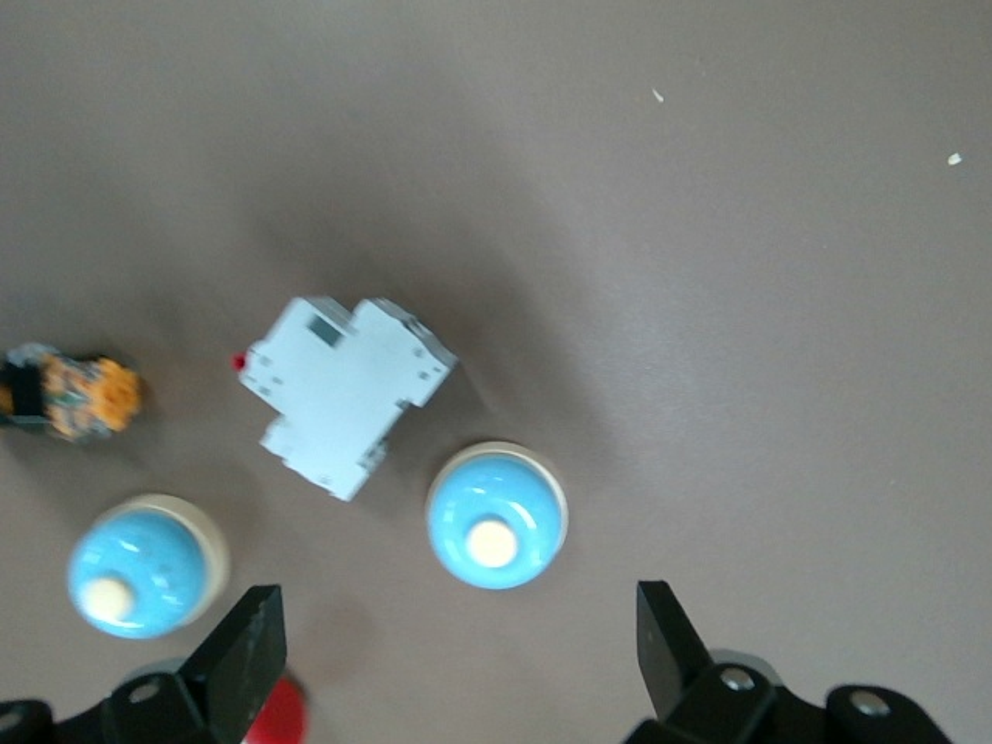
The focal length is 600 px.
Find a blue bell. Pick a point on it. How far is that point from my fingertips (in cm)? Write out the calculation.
Where the fingertips would meet: at (460, 592), depth ≈ 16.4 cm
Blue bell: at (496, 516), depth ≈ 24.5 cm
Forward = object depth - fingertip depth = 24.5 - 16.4 = 8.1 cm
Right of the fingertips ≈ 1.0 cm
Down from the fingertips ≈ -0.2 cm
Total distance = √(forward² + right² + down²) = √(8.1² + 1.0² + (-0.2)²) = 8.2 cm
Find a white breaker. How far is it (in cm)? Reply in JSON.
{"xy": [344, 392], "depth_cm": 24.5}
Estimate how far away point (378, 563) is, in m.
0.29
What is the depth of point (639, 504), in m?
0.28
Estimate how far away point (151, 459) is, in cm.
29.1
